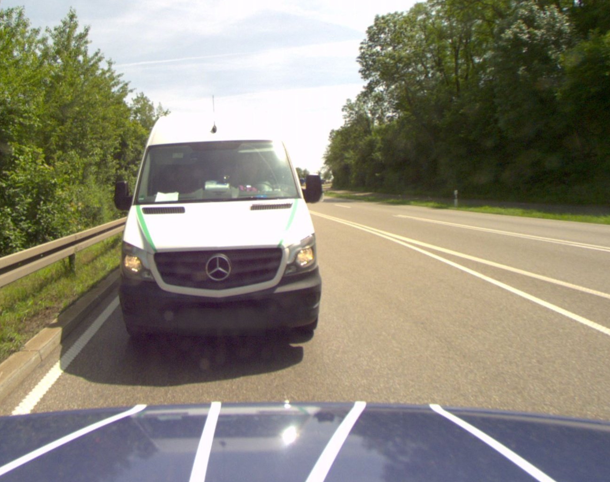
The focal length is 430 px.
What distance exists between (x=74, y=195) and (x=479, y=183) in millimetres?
32591

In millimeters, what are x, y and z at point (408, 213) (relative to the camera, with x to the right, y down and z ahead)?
(4735, -1464, 22562)

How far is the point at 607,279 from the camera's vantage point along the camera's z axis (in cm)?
806

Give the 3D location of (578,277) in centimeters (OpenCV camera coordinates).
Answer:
(428, 51, 821)

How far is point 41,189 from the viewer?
8936 mm

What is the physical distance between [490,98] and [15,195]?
35.7 metres

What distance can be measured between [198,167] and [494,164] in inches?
1347

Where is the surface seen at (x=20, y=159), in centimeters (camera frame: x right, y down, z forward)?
(-690, -194, 900)

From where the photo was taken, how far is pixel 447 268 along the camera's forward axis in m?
8.88

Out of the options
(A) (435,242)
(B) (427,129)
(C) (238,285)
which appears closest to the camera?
(C) (238,285)

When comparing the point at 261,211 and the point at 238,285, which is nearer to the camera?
the point at 238,285

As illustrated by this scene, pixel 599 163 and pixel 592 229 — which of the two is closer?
pixel 592 229

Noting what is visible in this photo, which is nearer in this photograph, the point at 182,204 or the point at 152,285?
the point at 152,285

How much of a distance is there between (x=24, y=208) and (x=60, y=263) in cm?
389

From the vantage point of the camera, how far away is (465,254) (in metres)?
10.5

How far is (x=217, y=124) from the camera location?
5223mm

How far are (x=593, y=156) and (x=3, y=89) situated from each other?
107ft

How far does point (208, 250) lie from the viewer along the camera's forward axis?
3627 millimetres

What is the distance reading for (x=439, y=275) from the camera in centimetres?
840

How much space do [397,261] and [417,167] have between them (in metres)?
45.1

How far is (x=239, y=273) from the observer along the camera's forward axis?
3558mm

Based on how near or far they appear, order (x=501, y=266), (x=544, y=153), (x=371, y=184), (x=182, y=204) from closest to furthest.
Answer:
(x=182, y=204), (x=501, y=266), (x=544, y=153), (x=371, y=184)

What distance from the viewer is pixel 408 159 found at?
183 feet
